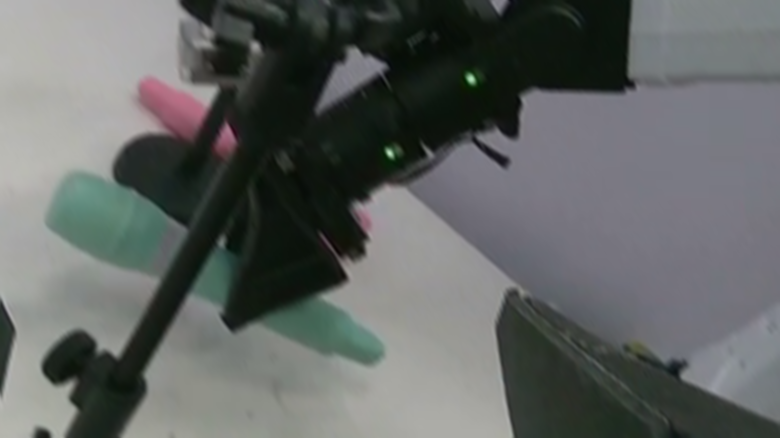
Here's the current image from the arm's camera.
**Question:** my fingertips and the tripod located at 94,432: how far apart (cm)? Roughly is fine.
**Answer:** 18 cm

